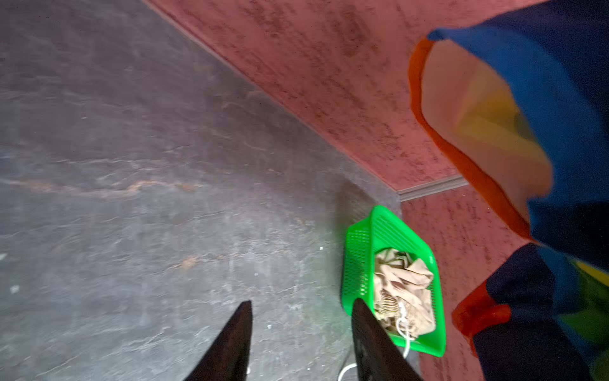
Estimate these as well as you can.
What side-to-side motion aligns the claw with the green perforated basket at 359,251, in inches? 5.1 inches right
How far in front of the tool tip does the green perforated basket at 359,251 sit along the gripper's pointing direction, ignoring sideways offset, in inches? 11.9 inches
